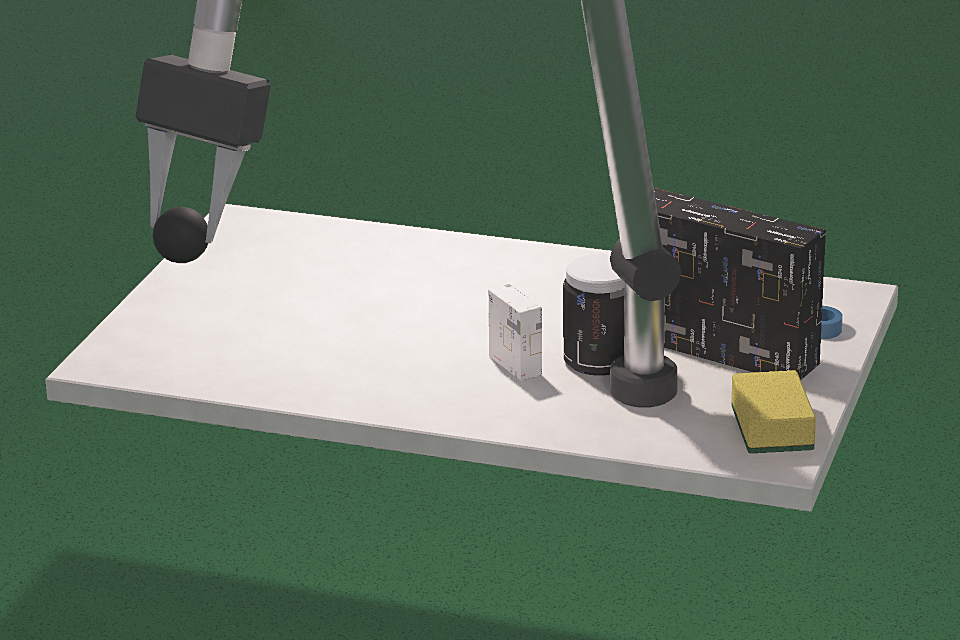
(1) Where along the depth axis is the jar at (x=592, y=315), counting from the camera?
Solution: 3.0 m
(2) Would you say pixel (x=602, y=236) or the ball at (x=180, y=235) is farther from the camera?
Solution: Pixel (x=602, y=236)
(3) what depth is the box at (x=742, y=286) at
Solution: 3.0 m
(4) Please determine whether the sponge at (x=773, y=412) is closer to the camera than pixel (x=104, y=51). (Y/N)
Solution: Y
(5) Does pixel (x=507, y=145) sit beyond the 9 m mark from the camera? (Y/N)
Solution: N
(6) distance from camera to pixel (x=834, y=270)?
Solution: 4.8 m
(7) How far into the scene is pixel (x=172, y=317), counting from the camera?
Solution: 3.2 m
